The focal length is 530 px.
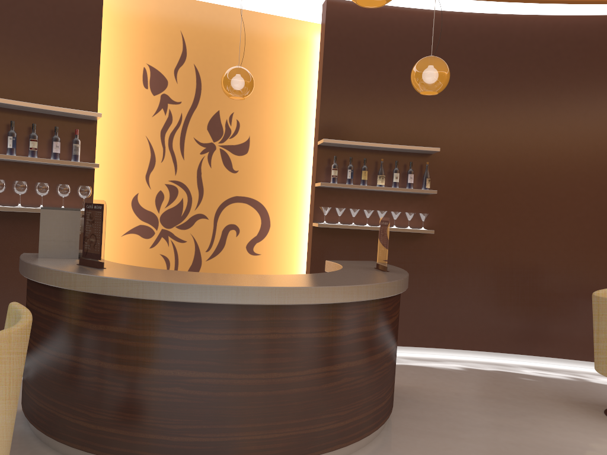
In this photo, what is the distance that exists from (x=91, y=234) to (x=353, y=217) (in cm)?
297

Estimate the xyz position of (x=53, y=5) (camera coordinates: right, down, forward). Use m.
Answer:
(-2.19, -1.95, 4.61)

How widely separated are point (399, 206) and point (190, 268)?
244 cm

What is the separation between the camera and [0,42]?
440cm

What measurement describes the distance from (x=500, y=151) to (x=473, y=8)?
162 cm

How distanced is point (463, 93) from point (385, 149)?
3.57 feet

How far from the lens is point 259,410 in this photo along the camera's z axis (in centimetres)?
292

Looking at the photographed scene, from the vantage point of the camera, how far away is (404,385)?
4.78 metres

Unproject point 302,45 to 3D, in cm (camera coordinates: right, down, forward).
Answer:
(-1, -217, 629)

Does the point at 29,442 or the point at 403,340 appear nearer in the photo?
the point at 29,442

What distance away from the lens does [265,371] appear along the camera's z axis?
2922 millimetres

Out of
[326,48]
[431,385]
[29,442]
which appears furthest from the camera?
[326,48]

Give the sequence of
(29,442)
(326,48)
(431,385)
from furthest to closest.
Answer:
(326,48) > (431,385) > (29,442)

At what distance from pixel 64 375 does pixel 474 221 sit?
436cm

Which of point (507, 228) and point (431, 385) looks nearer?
point (431, 385)

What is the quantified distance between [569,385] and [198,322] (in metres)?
3.98

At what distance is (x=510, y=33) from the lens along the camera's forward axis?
571cm

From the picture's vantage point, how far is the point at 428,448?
3.50 metres

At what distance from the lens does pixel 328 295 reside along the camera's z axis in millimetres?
3011

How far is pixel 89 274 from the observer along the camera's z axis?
289cm

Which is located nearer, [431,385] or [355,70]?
[431,385]

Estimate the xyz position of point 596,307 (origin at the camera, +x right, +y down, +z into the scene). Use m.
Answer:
(2.40, 0.66, 4.31)

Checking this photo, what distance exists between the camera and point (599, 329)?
4.26m
